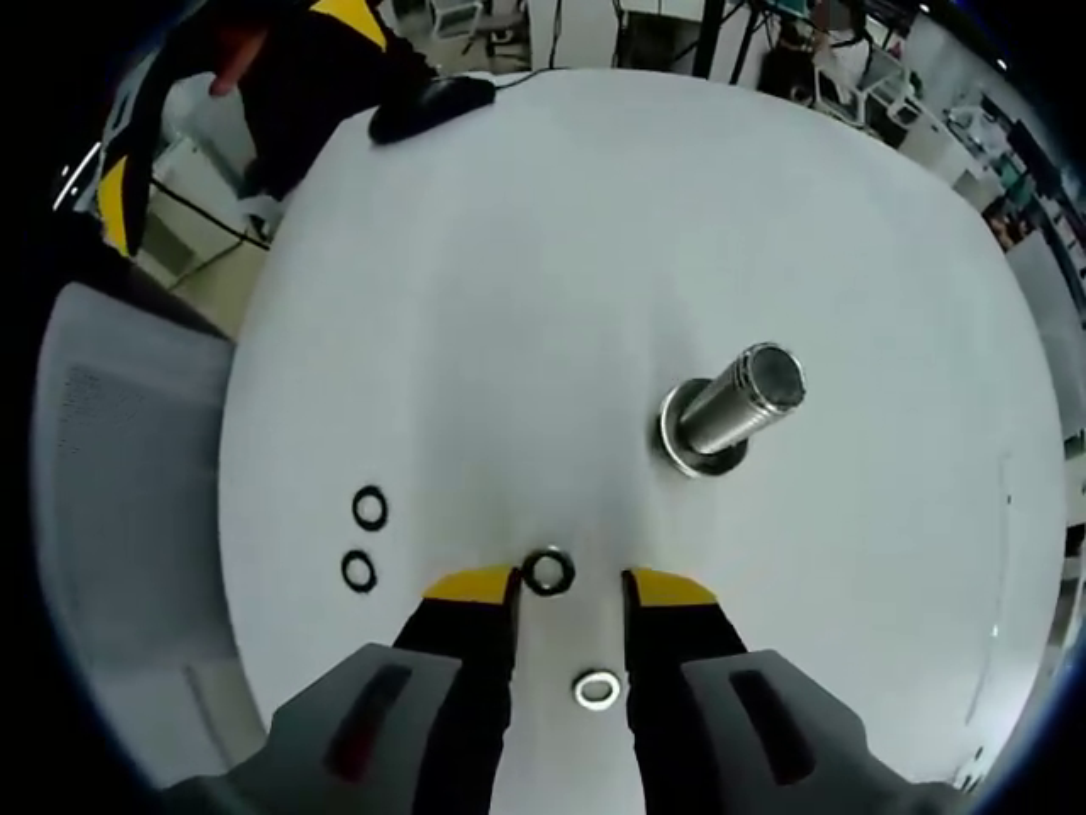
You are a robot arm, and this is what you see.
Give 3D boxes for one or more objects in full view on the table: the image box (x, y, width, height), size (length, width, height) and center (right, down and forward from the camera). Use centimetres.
- metal bolt: [658, 343, 148, 134]; [3.3, 2.4, 6.6]; [5.2, 0.4, 10.1] cm

